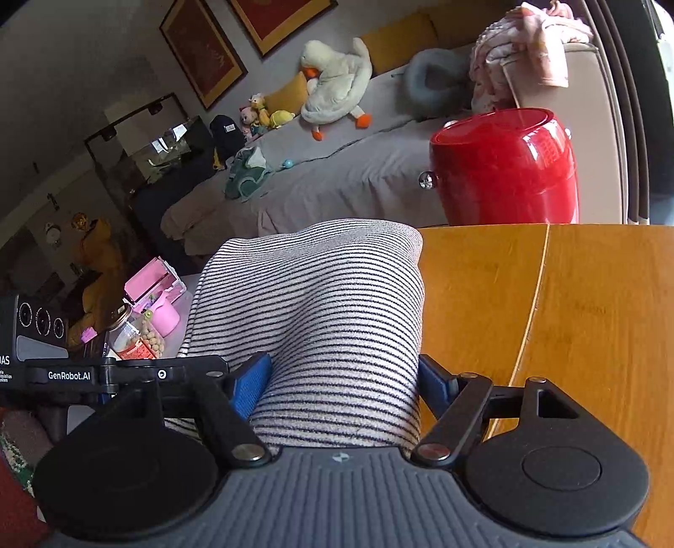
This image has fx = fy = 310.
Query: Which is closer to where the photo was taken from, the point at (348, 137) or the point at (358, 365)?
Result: The point at (358, 365).
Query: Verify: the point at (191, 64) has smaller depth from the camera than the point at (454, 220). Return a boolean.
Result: False
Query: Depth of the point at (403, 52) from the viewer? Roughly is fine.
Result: 1.2m.
